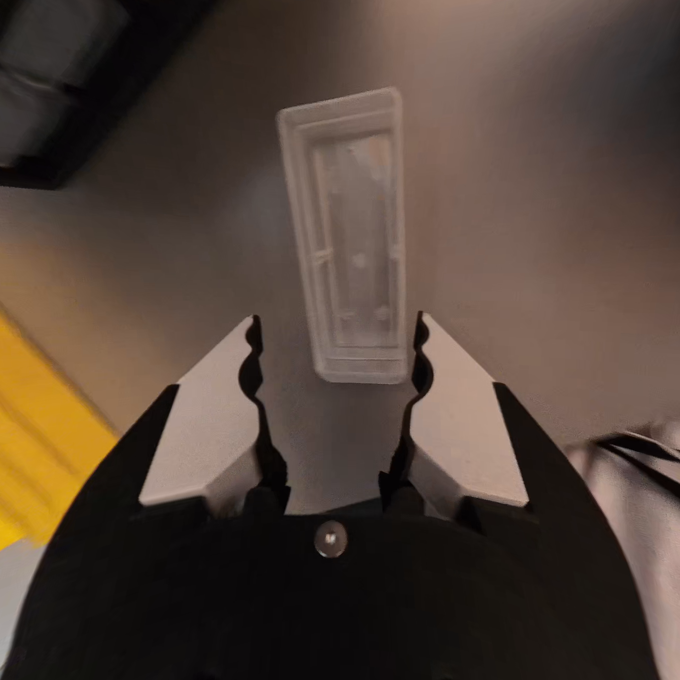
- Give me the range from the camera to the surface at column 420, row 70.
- Approximately 14.7 centimeters.
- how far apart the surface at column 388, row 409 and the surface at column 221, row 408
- Looks like 16.7 centimeters.
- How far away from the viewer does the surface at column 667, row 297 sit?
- It's roughly 16.0 centimeters from the lens.
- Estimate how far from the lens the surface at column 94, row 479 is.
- That's 6.3 centimeters.
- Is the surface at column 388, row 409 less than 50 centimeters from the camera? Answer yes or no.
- Yes.
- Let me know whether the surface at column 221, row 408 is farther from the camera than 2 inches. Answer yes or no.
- Yes.
